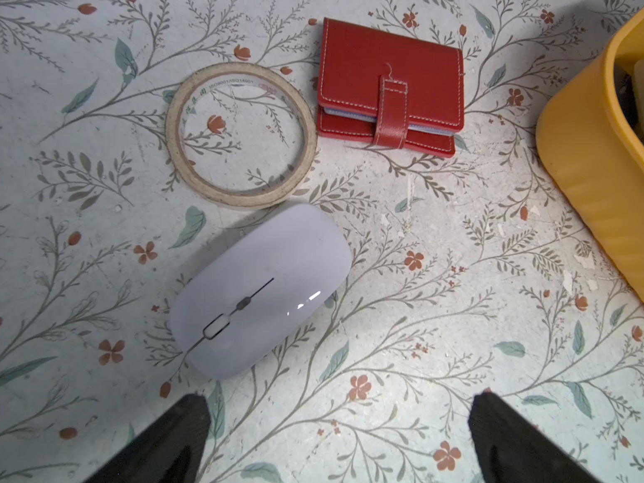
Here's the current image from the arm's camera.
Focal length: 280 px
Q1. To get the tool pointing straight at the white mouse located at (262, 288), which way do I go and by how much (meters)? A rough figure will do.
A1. 0.04 left / 0.00 up

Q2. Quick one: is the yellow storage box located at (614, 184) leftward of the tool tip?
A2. No

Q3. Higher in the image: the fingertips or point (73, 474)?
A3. The fingertips

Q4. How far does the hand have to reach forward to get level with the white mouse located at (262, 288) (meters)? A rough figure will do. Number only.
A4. 0.06

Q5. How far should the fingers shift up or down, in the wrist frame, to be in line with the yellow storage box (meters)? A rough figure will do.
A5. 0.04 up

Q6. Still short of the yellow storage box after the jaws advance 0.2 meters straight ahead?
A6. No

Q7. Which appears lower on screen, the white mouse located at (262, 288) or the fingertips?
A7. The fingertips

